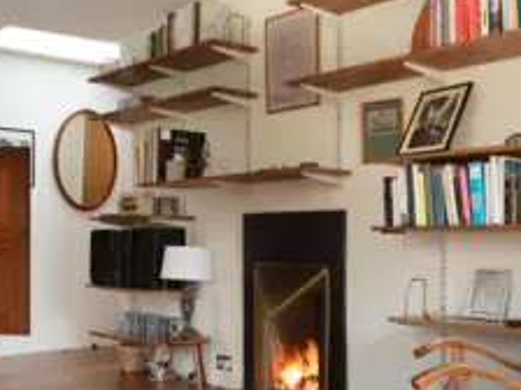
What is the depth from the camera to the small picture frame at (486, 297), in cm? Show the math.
Opposite edges: (489, 268), (489, 319)
Actual size parallel to the image plane ~ 24.2 cm
Size in the image = 319 - 268 = 51 px
Focal length ~ 790 px
Distance = focal length * actual size / size in the image = 790 * 24.2 / 51 = 374.9 cm
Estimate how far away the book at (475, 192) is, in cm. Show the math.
Opposite edges: (475, 160), (479, 224)
Actual size parallel to the image plane ~ 28.2 cm
Size in the image = sqrt((479 - 475)**2 + (224 - 160)**2) = 64 px
Distance = focal length * actual size / size in the image = 790 * 28.2 / 64 = 348.1 cm
